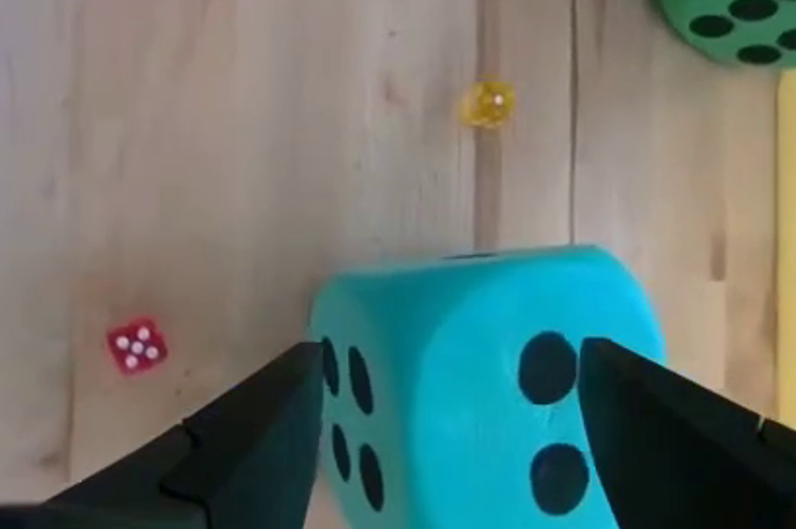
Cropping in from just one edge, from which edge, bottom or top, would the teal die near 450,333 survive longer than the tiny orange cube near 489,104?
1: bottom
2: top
2
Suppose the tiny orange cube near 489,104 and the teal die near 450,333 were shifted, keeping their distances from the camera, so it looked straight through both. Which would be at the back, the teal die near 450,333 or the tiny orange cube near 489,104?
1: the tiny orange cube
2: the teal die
1
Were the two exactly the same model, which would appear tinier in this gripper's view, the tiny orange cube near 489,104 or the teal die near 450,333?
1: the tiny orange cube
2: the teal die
1
